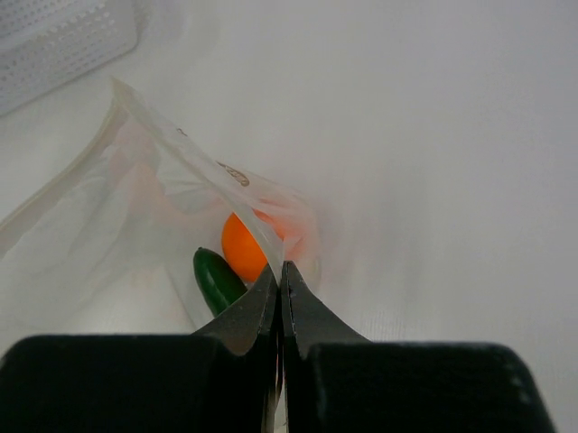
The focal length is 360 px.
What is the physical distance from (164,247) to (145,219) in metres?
0.038

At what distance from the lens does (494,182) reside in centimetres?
38.1

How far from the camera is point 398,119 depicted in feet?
1.336

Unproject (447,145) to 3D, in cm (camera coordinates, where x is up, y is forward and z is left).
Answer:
(8.3, 39.6, -17.8)

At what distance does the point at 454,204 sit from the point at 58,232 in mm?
424

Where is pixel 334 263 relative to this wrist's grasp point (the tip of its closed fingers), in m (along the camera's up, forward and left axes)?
(-0.025, 0.211, -0.050)

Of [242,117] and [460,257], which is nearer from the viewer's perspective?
[460,257]

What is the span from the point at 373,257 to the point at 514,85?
27.6 cm

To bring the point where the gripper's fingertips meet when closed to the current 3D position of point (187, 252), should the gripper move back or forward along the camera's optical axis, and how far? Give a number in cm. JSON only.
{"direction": "forward", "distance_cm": 21.2}

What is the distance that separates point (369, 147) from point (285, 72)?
141mm

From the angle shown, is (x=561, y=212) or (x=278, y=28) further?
(x=278, y=28)

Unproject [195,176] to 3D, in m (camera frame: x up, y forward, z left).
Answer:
(0.045, 0.371, 0.098)

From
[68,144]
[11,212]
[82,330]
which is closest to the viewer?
[82,330]

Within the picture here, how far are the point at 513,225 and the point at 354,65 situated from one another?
0.843 feet

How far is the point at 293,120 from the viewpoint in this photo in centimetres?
41.1

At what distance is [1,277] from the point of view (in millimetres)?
360

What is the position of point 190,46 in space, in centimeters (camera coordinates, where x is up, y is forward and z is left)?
(22.1, 44.7, 12.6)

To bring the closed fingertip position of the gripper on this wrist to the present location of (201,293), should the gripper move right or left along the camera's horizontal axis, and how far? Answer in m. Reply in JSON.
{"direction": "left", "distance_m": 0.082}

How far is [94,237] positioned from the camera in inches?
14.63

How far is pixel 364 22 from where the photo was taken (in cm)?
45.1

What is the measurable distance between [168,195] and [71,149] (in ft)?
0.464

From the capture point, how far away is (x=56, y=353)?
33 mm

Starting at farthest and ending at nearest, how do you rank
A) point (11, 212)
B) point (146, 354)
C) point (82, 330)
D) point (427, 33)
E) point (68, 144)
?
point (427, 33), point (68, 144), point (11, 212), point (82, 330), point (146, 354)

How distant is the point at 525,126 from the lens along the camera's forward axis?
0.400m

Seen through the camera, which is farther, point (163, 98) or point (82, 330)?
point (163, 98)

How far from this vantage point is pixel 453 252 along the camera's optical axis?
36.0 cm

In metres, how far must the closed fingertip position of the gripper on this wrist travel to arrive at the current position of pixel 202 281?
0.184
